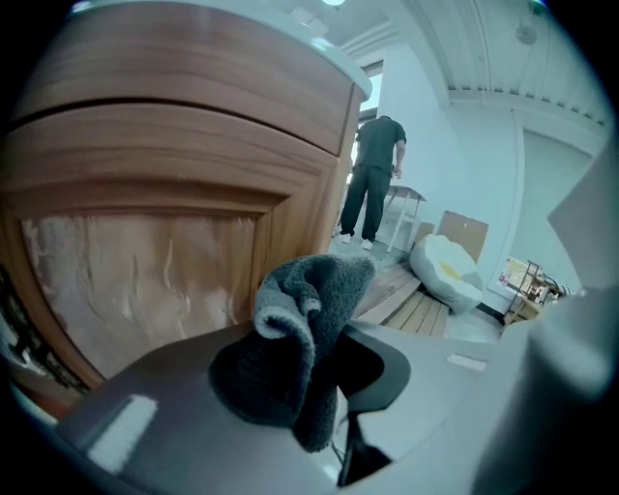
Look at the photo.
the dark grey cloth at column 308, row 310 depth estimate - 79 mm
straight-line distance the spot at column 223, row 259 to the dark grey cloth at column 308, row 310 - 60 mm
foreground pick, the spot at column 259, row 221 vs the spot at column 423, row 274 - the spot at column 259, row 221
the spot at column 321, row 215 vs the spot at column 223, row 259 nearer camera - the spot at column 223, row 259
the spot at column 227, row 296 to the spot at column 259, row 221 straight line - 59 mm
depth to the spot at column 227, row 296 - 94 mm
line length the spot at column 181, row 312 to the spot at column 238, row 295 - 44 mm
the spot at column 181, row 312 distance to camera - 76 mm
